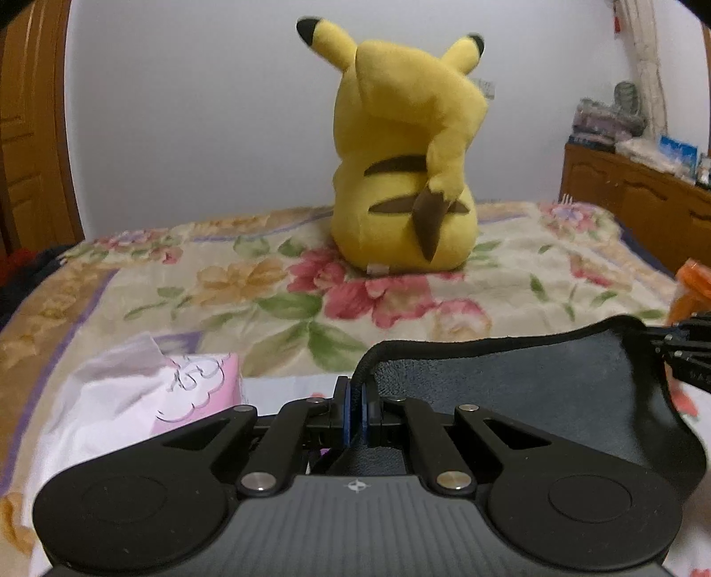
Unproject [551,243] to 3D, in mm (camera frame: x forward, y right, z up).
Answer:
(630, 422, 141)

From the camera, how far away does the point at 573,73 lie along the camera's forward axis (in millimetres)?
1170

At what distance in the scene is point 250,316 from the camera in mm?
398

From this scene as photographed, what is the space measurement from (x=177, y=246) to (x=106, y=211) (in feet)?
3.761

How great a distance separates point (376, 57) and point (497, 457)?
0.450m

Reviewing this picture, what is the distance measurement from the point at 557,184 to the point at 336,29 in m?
1.633

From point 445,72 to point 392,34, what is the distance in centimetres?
112.3

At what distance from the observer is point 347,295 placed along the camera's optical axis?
43.0cm

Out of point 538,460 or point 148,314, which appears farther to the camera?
point 148,314

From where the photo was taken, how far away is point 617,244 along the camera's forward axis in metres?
0.665

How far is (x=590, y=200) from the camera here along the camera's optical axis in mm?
1347

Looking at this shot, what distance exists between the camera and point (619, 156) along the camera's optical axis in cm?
107.6

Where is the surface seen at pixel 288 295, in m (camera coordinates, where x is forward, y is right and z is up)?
(0.432, -0.093, 0.015)

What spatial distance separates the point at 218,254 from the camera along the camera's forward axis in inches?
21.90

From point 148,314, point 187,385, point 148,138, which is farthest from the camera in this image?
point 148,138

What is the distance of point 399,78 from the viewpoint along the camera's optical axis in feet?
1.127

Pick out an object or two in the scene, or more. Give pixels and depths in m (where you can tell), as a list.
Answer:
- pink tissue pack (147, 400): 0.162 m
- floral bedspread (267, 289): 0.459 m
- yellow Pikachu plush (409, 178): 0.428 m
- wooden cabinet (645, 200)
- grey towel (511, 391)

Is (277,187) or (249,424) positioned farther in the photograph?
(277,187)
